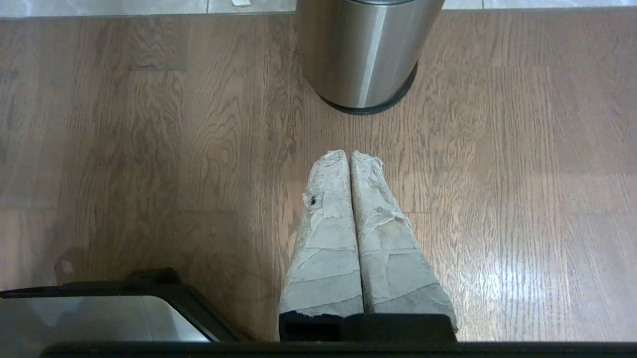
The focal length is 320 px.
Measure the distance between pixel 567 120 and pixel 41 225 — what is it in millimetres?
1131

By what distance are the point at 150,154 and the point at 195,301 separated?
0.38 meters

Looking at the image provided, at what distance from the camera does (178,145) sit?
27.02 inches

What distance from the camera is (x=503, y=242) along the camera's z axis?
0.63 meters

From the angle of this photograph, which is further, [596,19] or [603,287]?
[596,19]

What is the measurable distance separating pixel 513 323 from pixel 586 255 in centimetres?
19.8

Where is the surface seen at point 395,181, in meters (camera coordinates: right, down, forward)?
(0.158, -0.001, 0.652)

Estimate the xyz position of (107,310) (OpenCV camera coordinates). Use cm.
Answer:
(-26.2, 16.0, 39.6)

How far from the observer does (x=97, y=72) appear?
718 millimetres

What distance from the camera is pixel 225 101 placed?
2.274 feet

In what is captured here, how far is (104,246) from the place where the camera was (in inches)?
26.30

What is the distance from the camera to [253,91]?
2.272 ft

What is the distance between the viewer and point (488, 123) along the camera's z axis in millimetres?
661

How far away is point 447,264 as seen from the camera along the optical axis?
62.9 cm

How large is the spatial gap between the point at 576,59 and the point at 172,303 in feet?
2.90

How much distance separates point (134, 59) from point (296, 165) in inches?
17.51

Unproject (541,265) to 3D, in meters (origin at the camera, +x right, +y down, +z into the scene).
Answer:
(0.438, 0.163, 0.620)

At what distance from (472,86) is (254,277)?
0.60 meters

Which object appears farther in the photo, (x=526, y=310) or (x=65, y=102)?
(x=65, y=102)

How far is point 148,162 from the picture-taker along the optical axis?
685 millimetres
